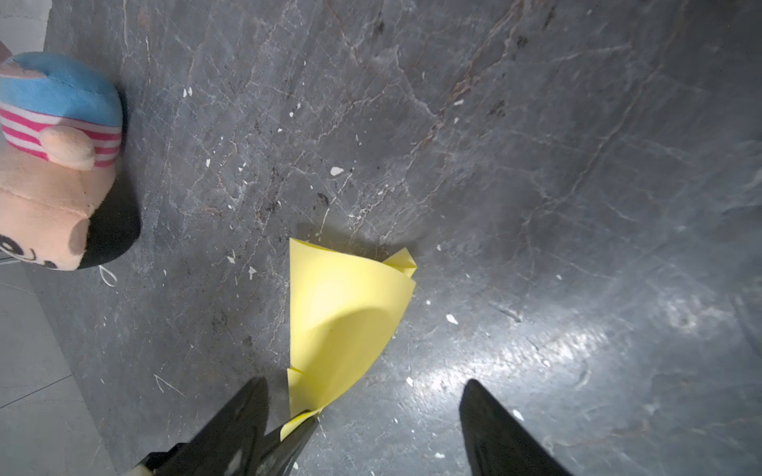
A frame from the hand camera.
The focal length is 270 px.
Estimate how much forward motion is left before the fingertips draw even with the plush doll @ 59,103. Answer in a sentence.
=> The fingertips would draw even with the plush doll @ 59,103 after a forward move of 171 millimeters.
Tool tip moves 120 millimeters along its heading. Still short of the yellow paper @ 361,301 afterwards? Write 1 for yes and 0 for no.
=> 0
How far above or below the gripper's pointing line is the plush doll @ 59,103 in the wrist camera image? Answer in a sentence.
=> From the hand camera's perspective, the plush doll @ 59,103 is offset from the gripper centerline by 83 millimeters up.
